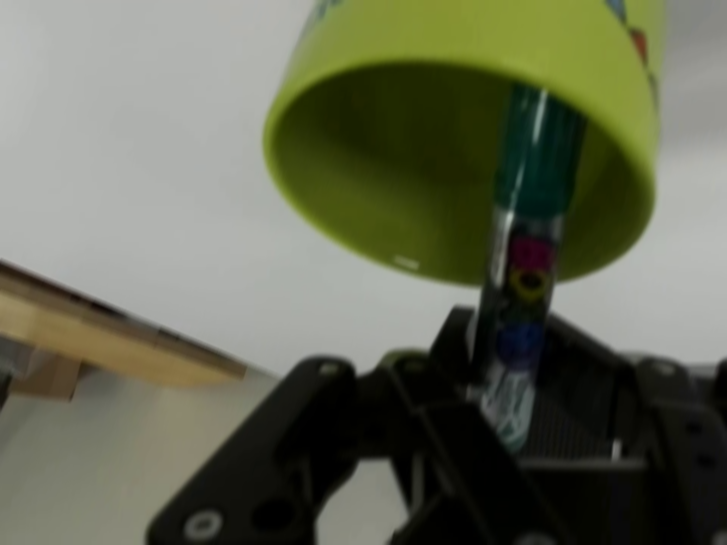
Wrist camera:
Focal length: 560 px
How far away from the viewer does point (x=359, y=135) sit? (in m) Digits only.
0.164
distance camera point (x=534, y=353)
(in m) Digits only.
0.141
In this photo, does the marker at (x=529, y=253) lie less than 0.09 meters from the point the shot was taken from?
no
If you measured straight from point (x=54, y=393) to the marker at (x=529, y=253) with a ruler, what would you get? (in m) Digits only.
2.288
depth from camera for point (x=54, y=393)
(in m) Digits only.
2.069
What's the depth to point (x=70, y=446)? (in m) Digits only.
1.938
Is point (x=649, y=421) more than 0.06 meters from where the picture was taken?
yes
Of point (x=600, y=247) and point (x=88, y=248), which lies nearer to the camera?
point (x=600, y=247)
